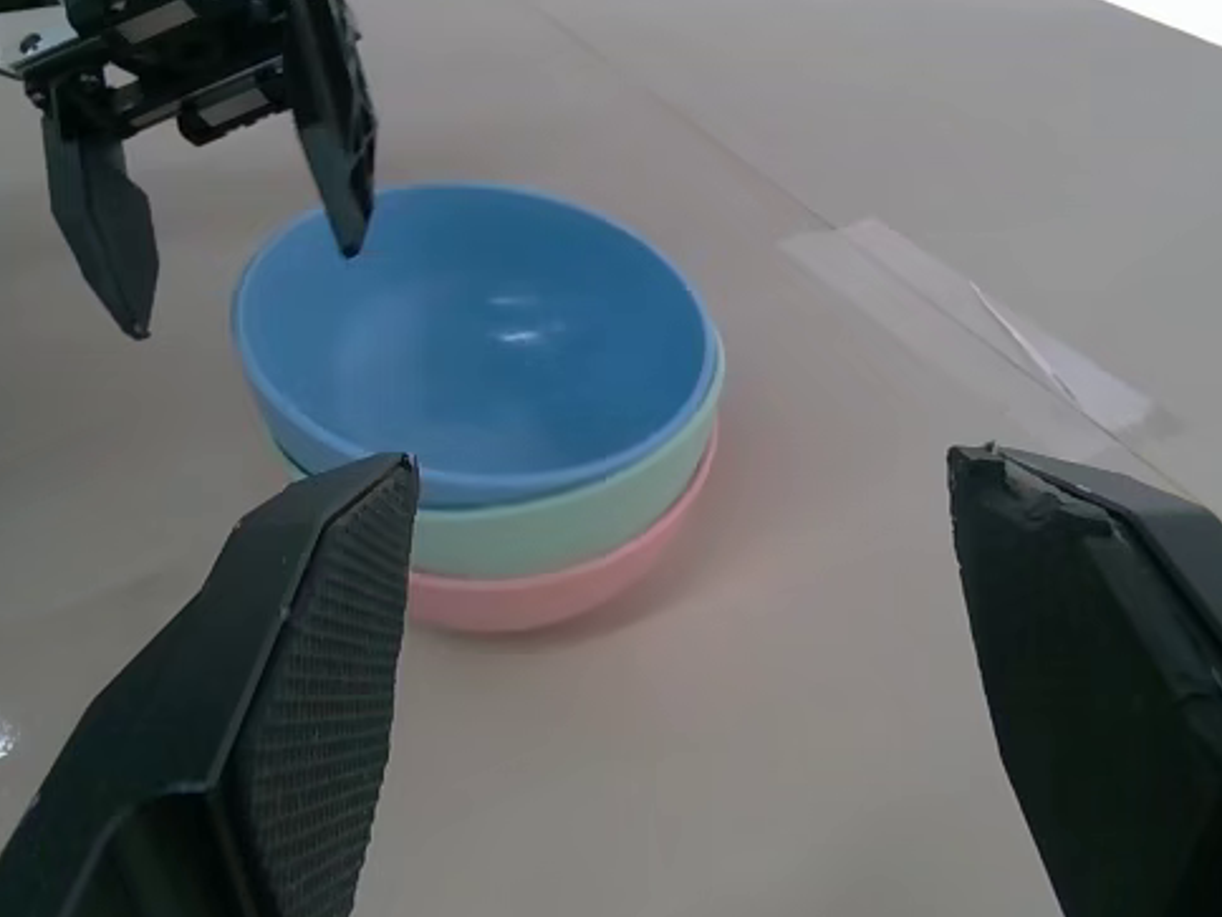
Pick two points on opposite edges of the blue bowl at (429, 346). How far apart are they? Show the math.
Real size ≈ 12.8 cm
Edges: (243, 361), (706, 326)
Apparent size = √((706 − 243)² + (361 − 326)²) = 464 px
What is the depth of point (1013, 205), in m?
0.51
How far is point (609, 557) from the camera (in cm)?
26.0
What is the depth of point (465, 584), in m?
0.25
